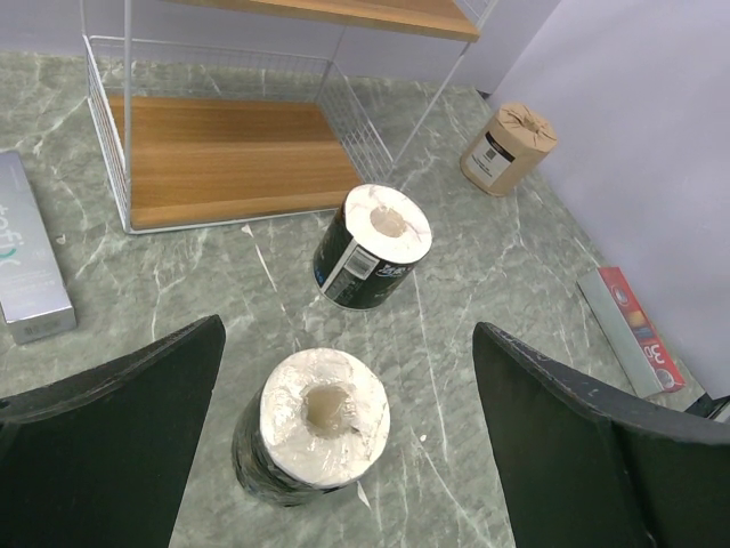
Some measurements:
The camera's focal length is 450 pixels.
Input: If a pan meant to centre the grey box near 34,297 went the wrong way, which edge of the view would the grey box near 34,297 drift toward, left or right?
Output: left
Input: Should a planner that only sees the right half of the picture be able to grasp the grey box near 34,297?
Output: no
